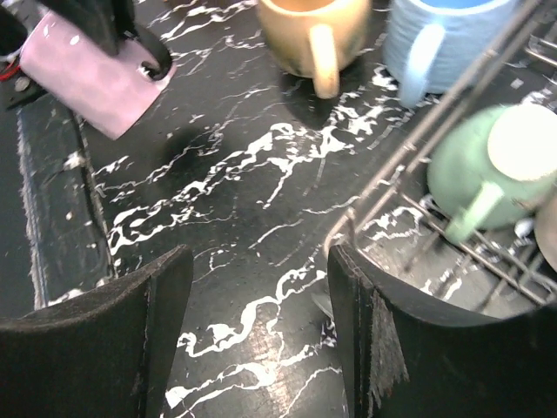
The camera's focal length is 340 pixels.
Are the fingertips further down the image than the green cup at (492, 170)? Yes.
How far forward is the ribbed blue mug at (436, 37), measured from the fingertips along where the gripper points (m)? Looks like 0.174 m.
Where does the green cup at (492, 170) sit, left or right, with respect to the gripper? Pretty sure it's right.
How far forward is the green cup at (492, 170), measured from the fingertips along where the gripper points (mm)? Still 72 mm.
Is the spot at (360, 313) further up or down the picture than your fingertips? The spot at (360, 313) is further down in the picture.
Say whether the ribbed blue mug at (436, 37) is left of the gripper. No.
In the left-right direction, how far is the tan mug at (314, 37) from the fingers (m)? My estimate is 0.040 m right.
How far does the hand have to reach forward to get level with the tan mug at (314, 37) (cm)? Something like 19.8 cm.
